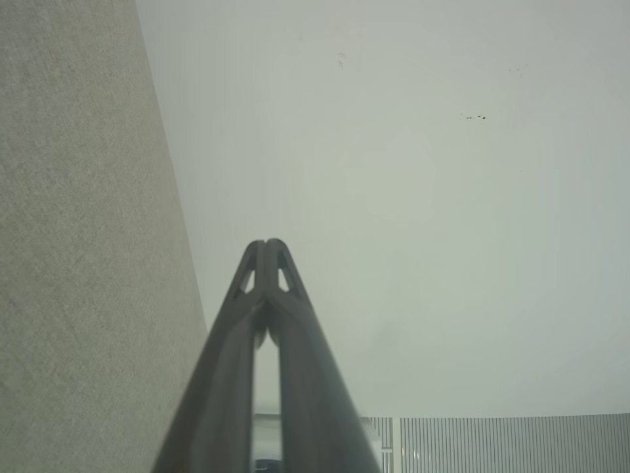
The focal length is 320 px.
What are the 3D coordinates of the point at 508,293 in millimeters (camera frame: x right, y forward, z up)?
(482, 850, -143)

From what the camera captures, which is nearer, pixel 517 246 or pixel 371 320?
pixel 517 246

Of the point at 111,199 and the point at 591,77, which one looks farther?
the point at 591,77

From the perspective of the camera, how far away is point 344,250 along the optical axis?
0.765 m

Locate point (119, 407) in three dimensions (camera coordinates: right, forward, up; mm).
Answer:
(-157, 243, -138)

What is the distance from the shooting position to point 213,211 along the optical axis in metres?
0.684

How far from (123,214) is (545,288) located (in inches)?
37.56

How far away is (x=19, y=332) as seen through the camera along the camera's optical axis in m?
0.148

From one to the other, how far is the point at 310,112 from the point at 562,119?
1.476 feet

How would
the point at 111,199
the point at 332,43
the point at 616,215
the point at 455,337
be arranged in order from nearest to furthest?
1. the point at 111,199
2. the point at 332,43
3. the point at 616,215
4. the point at 455,337

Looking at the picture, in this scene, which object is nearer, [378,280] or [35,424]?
[35,424]

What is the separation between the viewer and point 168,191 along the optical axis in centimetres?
33.3

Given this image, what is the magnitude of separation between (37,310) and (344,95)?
0.528 metres

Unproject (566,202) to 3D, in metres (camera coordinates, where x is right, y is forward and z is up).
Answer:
(0.518, 0.697, 0.072)

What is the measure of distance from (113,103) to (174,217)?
0.494ft

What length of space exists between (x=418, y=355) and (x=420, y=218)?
0.460m

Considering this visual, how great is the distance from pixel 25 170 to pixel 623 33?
78.7 cm

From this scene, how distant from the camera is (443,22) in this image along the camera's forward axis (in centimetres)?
49.9

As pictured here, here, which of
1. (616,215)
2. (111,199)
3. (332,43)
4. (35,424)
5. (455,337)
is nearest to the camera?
(35,424)

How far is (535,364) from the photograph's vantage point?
1008 millimetres

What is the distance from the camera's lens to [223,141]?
0.589 metres

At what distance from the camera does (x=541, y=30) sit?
1.669 feet

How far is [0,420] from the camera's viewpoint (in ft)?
0.456
